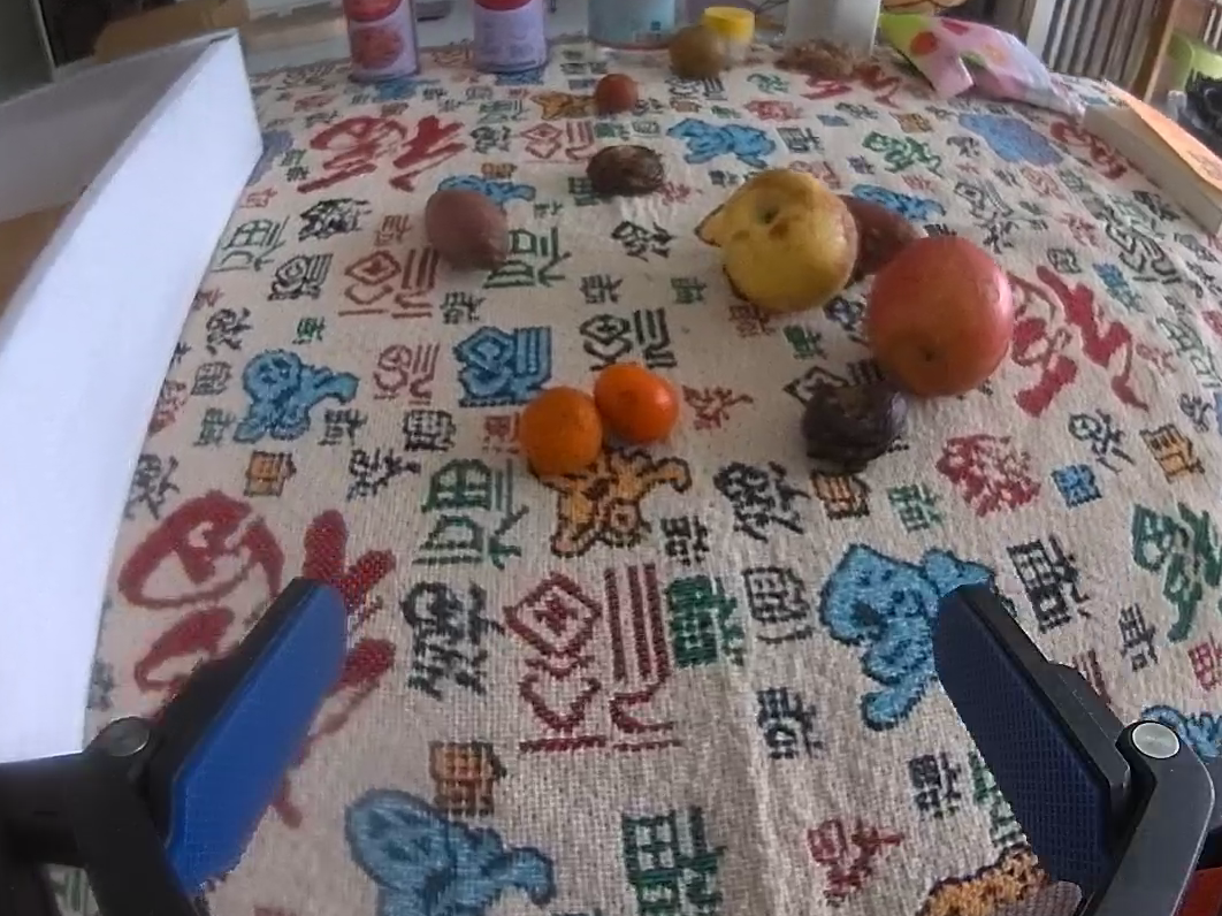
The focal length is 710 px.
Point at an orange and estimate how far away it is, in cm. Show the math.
Pixel: (641, 403)
Opposite edges: (595, 383), (675, 422)
Size in the image = sqrt((675 - 595)**2 + (422 - 383)**2) = 89 px
Actual size ~ 3.3 cm
Depth = focal length * actual size / size in the image = 710 * 3.3 / 89 = 26.3 cm
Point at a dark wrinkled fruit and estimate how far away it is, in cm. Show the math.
Pixel: (852, 424)
Opposite edges: (802, 430), (902, 425)
Size in the image = sqrt((902 - 802)**2 + (430 - 425)**2) = 100 px
Actual size ~ 3.9 cm
Depth = focal length * actual size / size in the image = 710 * 3.9 / 100 = 27.7 cm
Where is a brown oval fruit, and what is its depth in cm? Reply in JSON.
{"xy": [468, 226], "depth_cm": 33.3}
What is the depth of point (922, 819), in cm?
17.3
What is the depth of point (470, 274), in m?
0.357
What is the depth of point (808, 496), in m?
0.261
